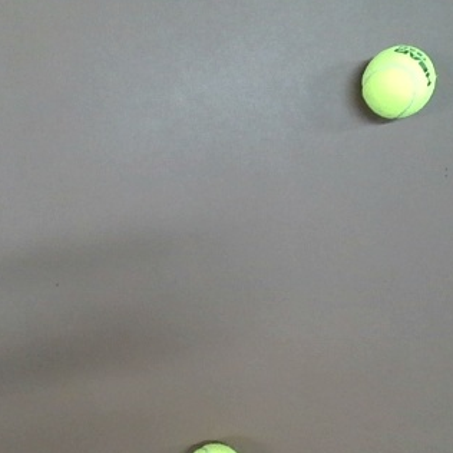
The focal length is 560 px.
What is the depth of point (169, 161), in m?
0.574
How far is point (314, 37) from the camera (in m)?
0.551
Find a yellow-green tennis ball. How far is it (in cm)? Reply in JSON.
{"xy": [399, 78], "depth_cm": 51.3}
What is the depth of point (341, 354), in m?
0.627
